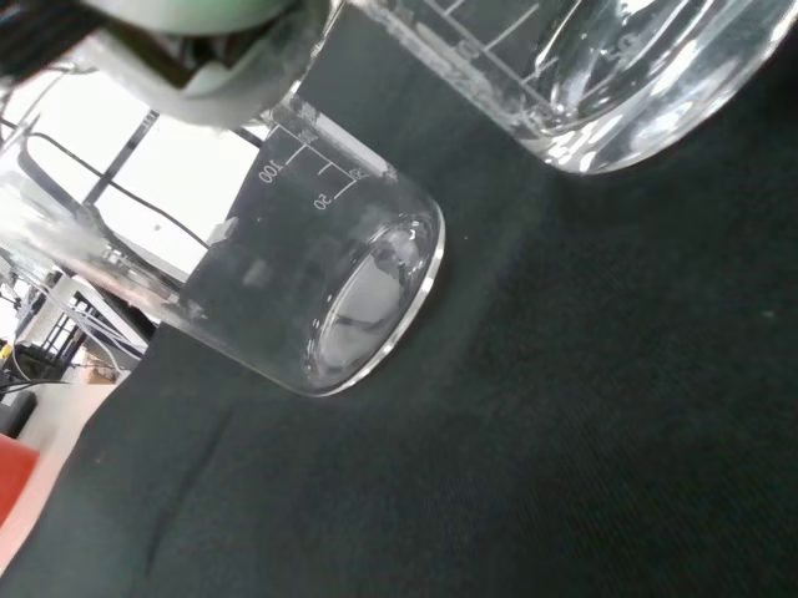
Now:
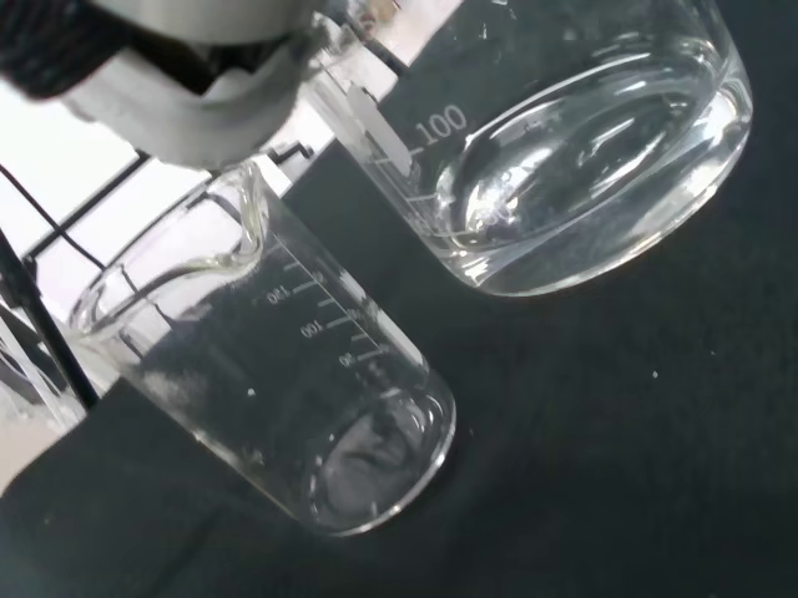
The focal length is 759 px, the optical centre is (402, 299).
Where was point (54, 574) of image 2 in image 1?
[105, 507]
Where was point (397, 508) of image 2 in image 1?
[388, 347]
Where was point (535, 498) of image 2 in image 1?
[528, 287]
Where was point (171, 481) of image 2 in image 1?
[198, 392]
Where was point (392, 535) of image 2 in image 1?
[385, 375]
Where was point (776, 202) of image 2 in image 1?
out of view
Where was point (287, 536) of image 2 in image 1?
[290, 409]
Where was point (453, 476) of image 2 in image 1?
[445, 297]
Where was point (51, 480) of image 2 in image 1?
[109, 423]
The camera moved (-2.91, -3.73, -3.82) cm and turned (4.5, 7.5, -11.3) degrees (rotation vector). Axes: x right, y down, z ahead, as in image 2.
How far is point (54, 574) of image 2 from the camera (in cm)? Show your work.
Same point in image 1: (105, 507)
Lens distortion: small
With the camera's turn undone = (105, 507) rotated by (-4.5, -7.5, 11.3) degrees = (-70, 510)
Shift in x = -70 - 54 = -124 px
Pixels from centre = -70 - 402 = -472 px
Depth = (focal length * move right - pixels from centre * move ahead) / shift = (759 * (-2.91) - (-472) * (-3.82)) / (-124) = (-2208.69 - 1803.04) / (-124) = -4011.73 / (-124) = 32.4 cm
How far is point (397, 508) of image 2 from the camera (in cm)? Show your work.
Same point in image 1: (388, 347)
Lens distortion: small
With the camera's turn undone = (388, 347) rotated by (-4.5, -7.5, 11.3) degrees = (273, 394)
Shift in x = 273 - 397 = -124 px
Pixels from centre = 273 - 402 = -129 px
Depth = (focal length * move right - pixels from centre * move ahead) / shift = (759 * (-2.91) - (-129) * (-3.82)) / (-124) = (-2208.69 - 492.78) / (-124) = -2701.47 / (-124) = 21.8 cm
